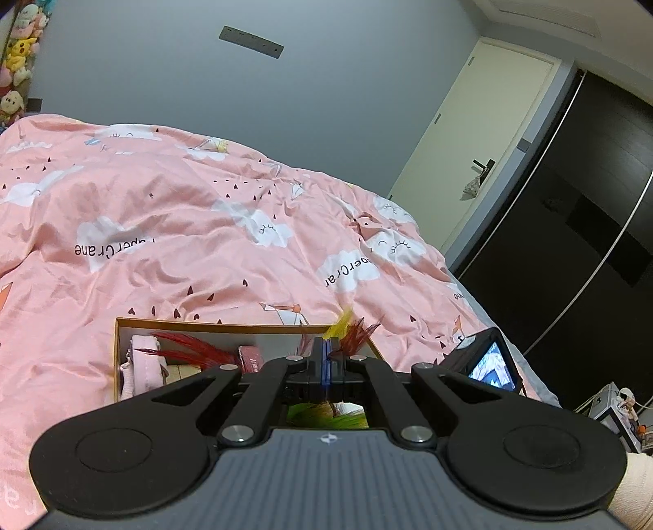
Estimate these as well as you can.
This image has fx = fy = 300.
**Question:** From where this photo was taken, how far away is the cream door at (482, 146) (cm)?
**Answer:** 201

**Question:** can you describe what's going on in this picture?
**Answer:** a black gripper is reaching toward a shallow box of small colourful items beside a bed with a pink patterned cover. behind the bed there's a grey-blue wall, a pale door and a glossy dark wardrobe-like panel. some plush toys are visible in the top left corner.

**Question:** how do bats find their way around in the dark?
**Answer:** many bats use echolocation, making sounds and listening for the echoes.

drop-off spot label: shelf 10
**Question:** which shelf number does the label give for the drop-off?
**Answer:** shelf 10

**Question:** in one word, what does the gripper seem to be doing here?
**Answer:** sorting

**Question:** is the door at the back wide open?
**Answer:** no, it looks shut

